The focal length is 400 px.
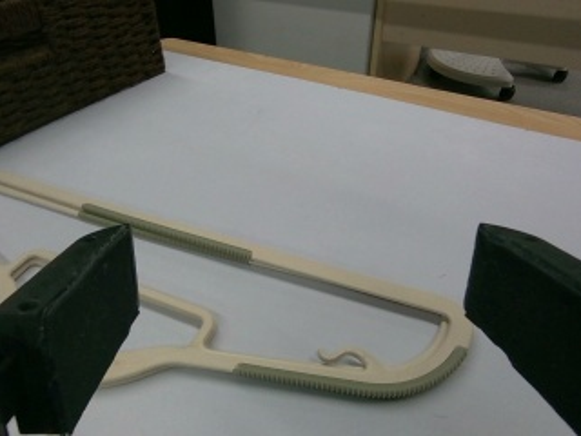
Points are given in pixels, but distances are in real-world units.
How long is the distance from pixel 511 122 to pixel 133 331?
420mm

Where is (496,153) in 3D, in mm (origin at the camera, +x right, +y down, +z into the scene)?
(182, -57, 360)

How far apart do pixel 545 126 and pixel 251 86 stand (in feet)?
1.069

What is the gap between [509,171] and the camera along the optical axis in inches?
13.35

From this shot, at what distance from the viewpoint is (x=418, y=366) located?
0.689 ft

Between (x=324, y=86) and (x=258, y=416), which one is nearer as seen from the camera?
(x=258, y=416)

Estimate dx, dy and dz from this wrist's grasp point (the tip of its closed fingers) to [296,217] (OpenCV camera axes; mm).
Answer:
(3, -7, 189)

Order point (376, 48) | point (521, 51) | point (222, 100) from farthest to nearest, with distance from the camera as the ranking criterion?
1. point (376, 48)
2. point (521, 51)
3. point (222, 100)

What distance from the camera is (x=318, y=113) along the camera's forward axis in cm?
42.6

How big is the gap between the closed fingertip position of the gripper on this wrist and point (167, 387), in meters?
0.138

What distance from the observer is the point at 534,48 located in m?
1.237

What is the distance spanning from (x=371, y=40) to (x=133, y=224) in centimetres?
137.8

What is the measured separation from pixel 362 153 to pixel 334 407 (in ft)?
0.764

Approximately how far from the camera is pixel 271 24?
5.177 ft

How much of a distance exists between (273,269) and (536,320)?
19.3cm

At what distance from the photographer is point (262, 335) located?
0.738 feet

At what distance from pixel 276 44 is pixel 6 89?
140.3 centimetres

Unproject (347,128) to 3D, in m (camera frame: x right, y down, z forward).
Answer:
(0.057, -0.090, 0.400)

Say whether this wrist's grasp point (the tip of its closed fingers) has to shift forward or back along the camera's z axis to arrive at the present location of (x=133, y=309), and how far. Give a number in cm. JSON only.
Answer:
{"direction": "back", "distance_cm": 2.1}

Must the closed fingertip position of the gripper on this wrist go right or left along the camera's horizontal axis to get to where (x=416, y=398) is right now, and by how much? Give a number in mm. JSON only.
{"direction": "right", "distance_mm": 60}

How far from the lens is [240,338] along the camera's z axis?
0.224 metres

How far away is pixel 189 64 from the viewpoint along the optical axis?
0.548 metres

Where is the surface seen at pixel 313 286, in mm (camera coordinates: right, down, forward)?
(14, 43, 252)

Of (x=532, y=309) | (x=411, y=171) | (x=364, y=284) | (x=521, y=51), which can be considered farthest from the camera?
(x=521, y=51)

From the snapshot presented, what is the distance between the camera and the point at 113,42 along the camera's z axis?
0.447 metres

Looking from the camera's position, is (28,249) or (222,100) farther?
(222,100)

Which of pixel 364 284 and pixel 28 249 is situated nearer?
pixel 364 284
